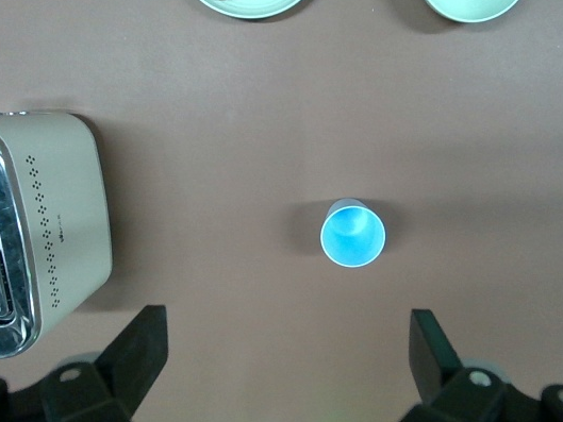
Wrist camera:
axial distance tip to the toaster (meters): 0.258
the toaster left/right from fingers (meters; use signs: + is right): -0.274
distance, fingertips to the blue cup @ <352, 232> (meters): 0.416
